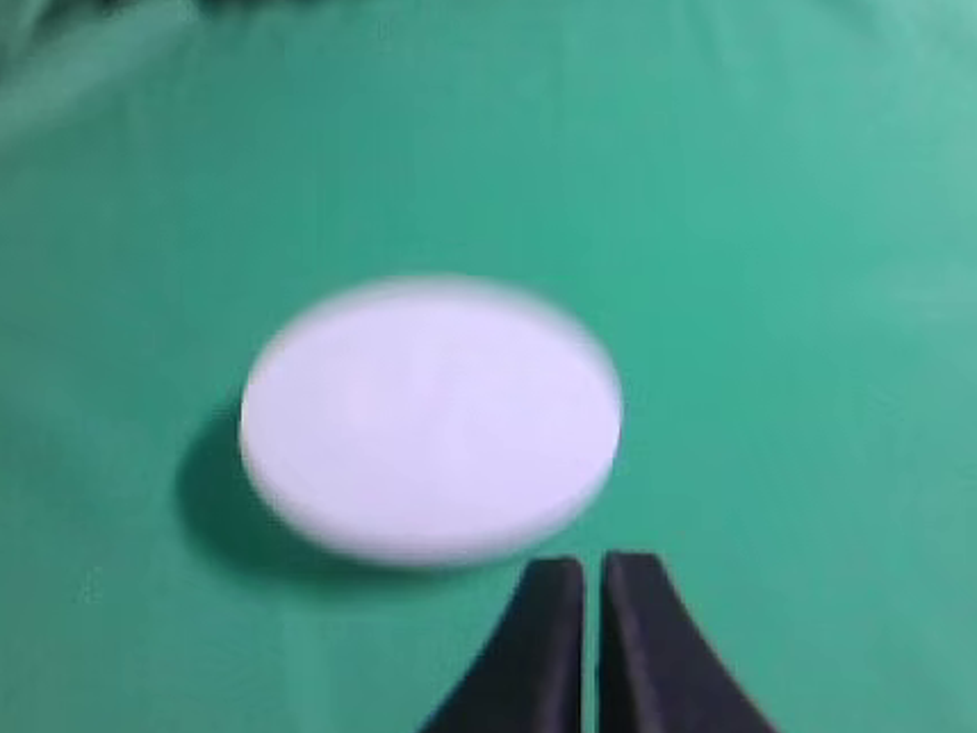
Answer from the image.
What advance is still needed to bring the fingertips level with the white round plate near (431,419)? The white round plate near (431,419) is 217 millimetres ahead.
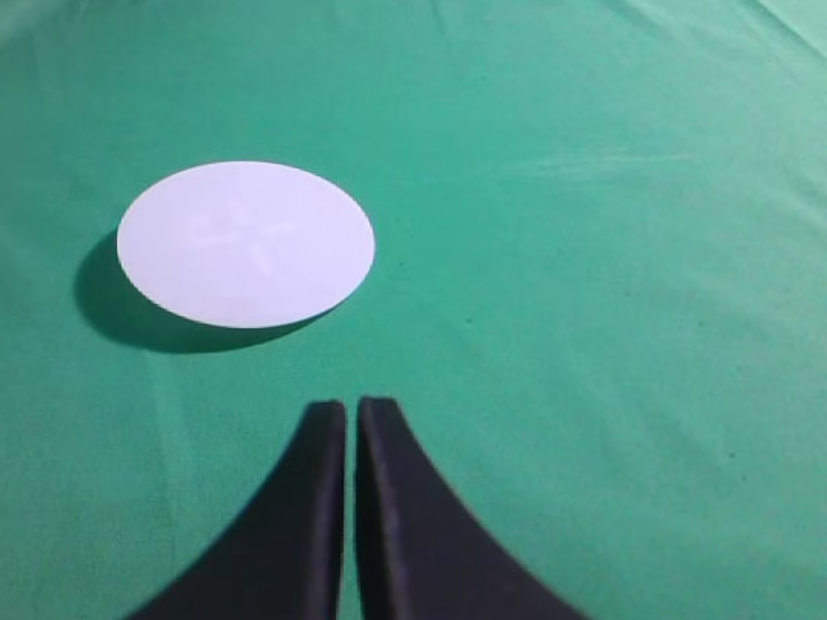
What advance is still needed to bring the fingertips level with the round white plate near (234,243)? The round white plate near (234,243) is 222 millimetres ahead.
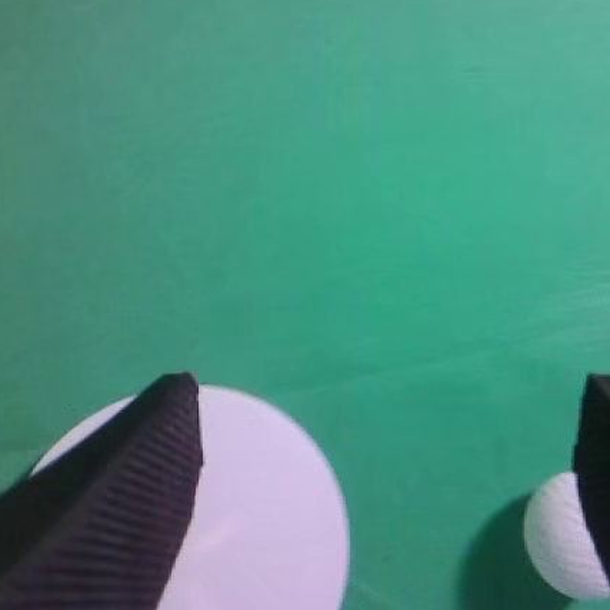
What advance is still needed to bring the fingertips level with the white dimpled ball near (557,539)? The white dimpled ball near (557,539) is 77 millimetres ahead.
